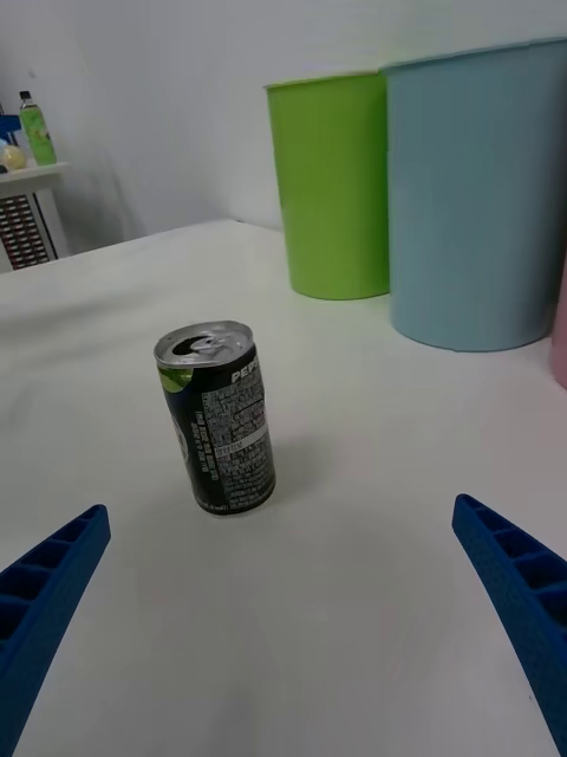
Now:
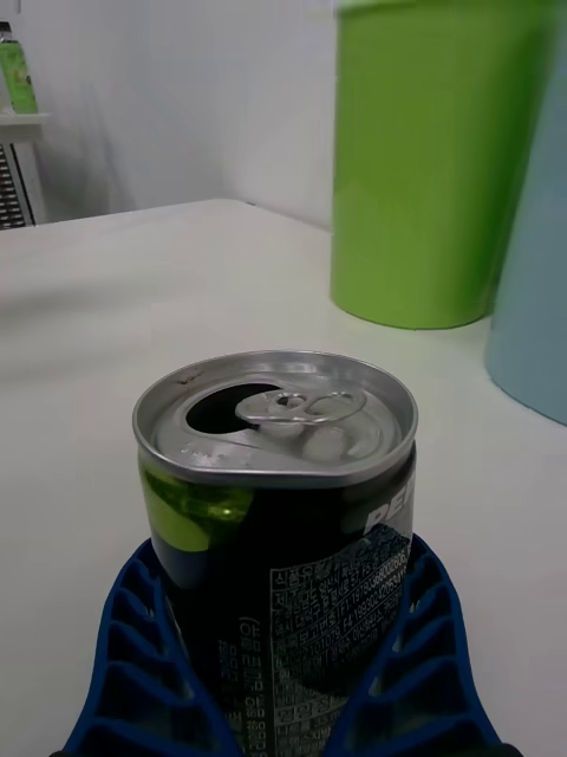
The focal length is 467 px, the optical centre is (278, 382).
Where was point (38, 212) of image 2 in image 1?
[59, 245]
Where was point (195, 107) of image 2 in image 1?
[187, 145]
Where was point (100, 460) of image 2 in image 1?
[129, 392]
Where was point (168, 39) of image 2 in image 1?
[160, 93]
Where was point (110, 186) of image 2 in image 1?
[122, 217]
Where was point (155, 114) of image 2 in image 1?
[155, 153]
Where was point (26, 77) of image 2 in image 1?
[46, 134]
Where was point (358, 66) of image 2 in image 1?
[281, 123]
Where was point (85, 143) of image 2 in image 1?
[98, 182]
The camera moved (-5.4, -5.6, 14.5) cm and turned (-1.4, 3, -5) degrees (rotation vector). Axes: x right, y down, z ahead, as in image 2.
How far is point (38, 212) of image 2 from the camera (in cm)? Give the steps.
In image 1: (59, 245)
Lens distortion: small
With the camera's turn undone = (59, 245) rotated by (1.4, -3, 5) degrees = (40, 208)
Disparity in y = 208 - 212 = -4 px, too small to triangulate
Depth ~ 235.4 cm
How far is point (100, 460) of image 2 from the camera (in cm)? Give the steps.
In image 1: (129, 392)
Lens distortion: small
With the camera's turn undone = (129, 392) rotated by (1.4, -3, 5) degrees = (102, 366)
Disparity in y = 366 - 460 = -94 px
Pixels from centre = 366 - 382 = -16 px
Depth = (focal length * move down - pixels from centre * move ahead) / disparity = (467 * (-5.6) - (-16) * 14.5) / (-94) = (-2615.2 - (-232)) / (-94) = -2383.2 / (-94) = 25.4 cm
